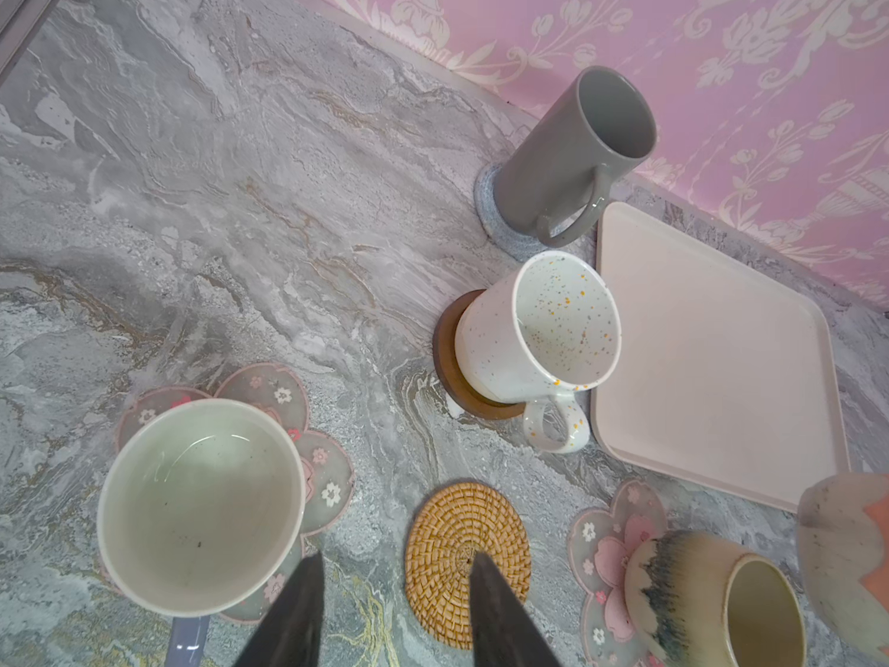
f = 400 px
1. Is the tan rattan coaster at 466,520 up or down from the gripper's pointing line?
down
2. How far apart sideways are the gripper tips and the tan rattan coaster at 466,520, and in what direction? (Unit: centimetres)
5.7 right
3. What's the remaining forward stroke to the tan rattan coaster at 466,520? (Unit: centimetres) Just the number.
15.9
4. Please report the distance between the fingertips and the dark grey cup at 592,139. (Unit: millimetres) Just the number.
311
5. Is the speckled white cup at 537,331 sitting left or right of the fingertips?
right
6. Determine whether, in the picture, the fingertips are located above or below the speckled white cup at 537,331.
below
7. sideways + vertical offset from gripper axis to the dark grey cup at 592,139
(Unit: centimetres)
14.7 right, 8.4 up
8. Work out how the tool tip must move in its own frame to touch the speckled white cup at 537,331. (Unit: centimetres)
12.6 right, 5.6 down, 25.4 forward
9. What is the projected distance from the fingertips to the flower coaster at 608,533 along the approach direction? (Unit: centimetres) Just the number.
18.5
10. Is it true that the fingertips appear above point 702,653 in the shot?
yes
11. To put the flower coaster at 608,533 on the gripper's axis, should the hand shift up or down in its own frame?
down
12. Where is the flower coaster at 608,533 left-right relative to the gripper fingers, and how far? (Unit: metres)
0.191 right
